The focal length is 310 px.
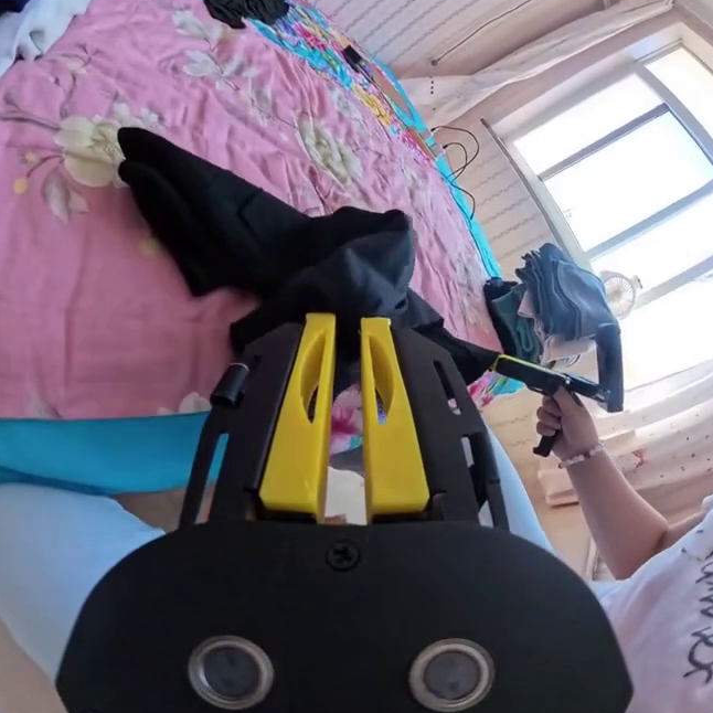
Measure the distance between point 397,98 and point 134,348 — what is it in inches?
73.97

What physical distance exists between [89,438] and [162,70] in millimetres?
487

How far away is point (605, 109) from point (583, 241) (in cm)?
107.5

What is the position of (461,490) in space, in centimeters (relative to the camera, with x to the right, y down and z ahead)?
(2.4, 3.2, 6.7)

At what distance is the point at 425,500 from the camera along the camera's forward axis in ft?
0.22

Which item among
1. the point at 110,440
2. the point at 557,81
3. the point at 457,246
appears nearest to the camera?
the point at 110,440

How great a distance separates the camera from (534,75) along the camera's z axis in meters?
1.43

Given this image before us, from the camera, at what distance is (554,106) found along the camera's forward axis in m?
1.55

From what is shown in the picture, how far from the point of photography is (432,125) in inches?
75.86

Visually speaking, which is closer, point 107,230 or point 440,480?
point 440,480

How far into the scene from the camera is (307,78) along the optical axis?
1.832ft

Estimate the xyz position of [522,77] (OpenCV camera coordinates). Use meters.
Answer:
(1.181, -1.881, 1.399)

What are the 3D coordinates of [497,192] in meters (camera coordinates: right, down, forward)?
(0.992, -1.112, 1.835)

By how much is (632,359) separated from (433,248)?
5.488 ft

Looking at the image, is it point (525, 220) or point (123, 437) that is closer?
point (123, 437)

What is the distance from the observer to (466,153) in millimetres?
1939

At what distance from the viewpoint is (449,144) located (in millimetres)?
1976

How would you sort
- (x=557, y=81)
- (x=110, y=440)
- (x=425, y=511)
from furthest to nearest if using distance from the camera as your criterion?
(x=557, y=81)
(x=110, y=440)
(x=425, y=511)

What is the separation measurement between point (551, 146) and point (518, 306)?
73.23 inches

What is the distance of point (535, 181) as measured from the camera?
5.689ft

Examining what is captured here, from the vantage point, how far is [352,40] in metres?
1.27

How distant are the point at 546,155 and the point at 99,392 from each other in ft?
8.83

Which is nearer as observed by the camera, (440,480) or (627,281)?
(440,480)
